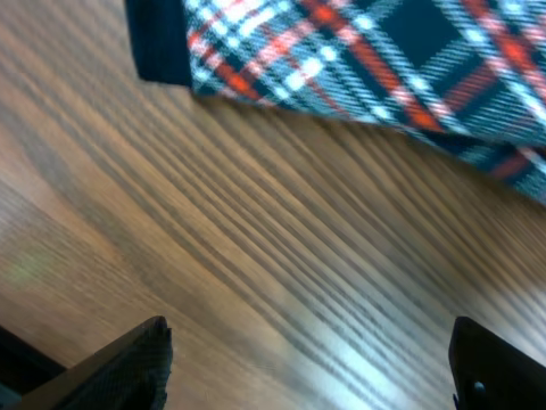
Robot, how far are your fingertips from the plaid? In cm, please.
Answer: 10.3 centimeters
